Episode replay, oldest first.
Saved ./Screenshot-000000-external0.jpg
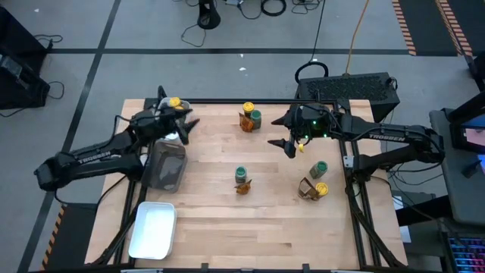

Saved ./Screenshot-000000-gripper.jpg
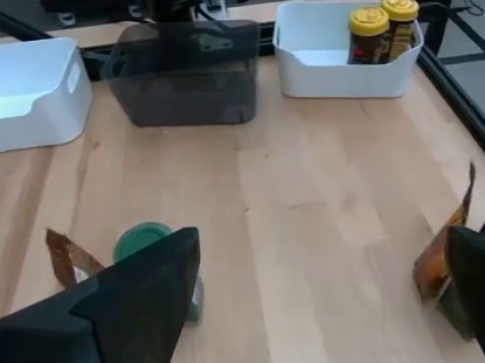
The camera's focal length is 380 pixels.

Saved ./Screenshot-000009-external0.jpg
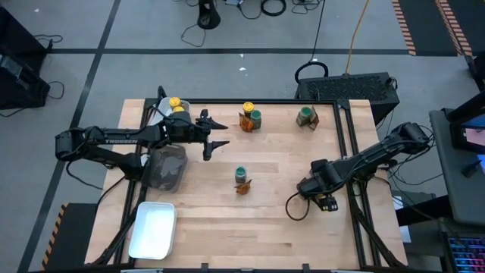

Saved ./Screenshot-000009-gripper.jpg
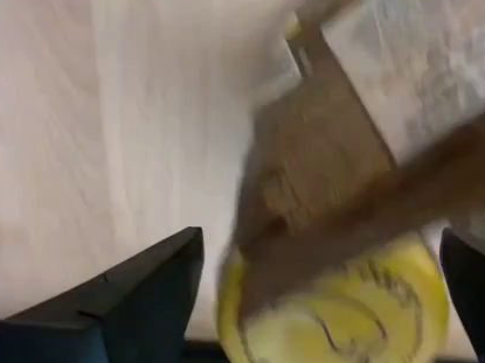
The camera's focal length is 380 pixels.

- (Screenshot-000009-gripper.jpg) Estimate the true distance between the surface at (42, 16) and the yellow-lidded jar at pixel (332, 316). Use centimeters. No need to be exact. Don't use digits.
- Sixteen centimetres.
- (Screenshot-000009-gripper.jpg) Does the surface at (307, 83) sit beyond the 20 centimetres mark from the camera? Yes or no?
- No.
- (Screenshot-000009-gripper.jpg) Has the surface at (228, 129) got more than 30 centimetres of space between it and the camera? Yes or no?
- No.
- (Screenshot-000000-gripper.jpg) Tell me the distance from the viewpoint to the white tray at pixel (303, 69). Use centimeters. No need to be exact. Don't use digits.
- Fifty centimetres.
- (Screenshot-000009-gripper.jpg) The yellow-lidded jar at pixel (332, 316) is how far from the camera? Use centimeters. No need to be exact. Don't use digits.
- Seven centimetres.
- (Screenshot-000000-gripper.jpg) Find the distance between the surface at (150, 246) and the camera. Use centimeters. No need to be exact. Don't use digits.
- Nine centimetres.
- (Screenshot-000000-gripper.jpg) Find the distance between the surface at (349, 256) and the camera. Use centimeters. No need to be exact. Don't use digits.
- Thirty-seven centimetres.
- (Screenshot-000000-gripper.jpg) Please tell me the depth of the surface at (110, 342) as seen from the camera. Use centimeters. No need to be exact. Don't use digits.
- Seven centimetres.
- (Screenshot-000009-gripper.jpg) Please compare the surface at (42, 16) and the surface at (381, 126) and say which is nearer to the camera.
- The surface at (381, 126).
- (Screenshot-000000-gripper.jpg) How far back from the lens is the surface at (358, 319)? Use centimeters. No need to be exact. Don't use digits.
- Thirty-three centimetres.
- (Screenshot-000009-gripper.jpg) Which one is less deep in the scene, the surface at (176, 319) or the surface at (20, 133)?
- The surface at (176, 319).
